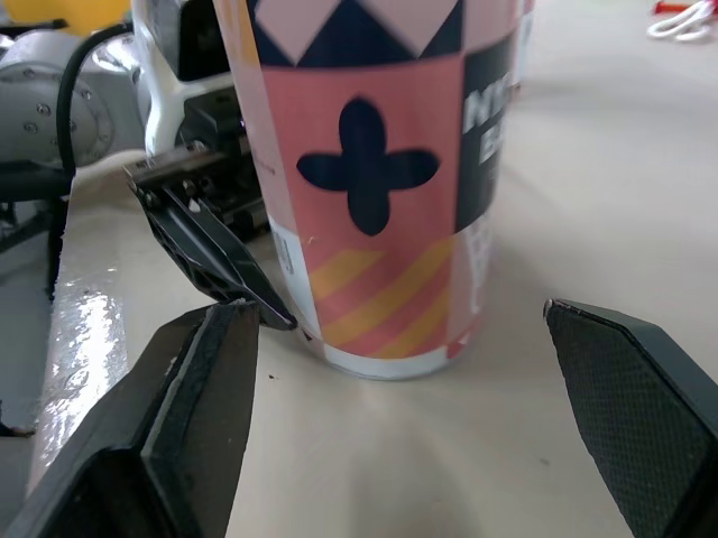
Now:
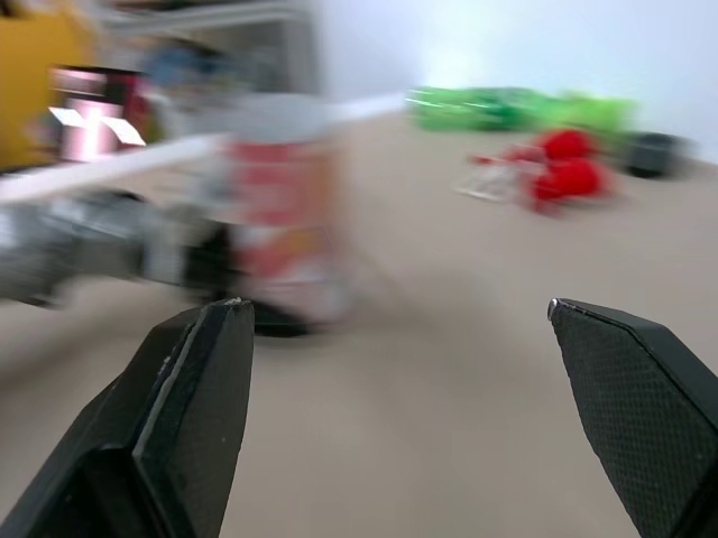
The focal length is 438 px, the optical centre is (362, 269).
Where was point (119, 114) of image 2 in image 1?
out of view
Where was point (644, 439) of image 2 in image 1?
on the gripper
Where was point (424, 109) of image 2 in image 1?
out of view
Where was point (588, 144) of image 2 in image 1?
out of view
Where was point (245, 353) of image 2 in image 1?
on the gripper
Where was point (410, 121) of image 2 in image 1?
out of view
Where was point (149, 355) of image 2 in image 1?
on the gripper
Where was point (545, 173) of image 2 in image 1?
out of view
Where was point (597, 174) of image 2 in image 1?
out of view
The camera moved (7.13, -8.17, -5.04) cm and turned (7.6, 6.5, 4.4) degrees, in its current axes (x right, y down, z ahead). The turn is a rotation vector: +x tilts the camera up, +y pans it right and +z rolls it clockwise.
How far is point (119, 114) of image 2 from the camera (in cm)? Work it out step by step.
Match in image 1: out of view, so can't triangulate
Depth by eye ≈ 82.0 cm
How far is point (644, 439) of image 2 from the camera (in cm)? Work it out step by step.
Match in image 1: it moves with the camera, so can't triangulate
Depth by eye ≈ 6.9 cm
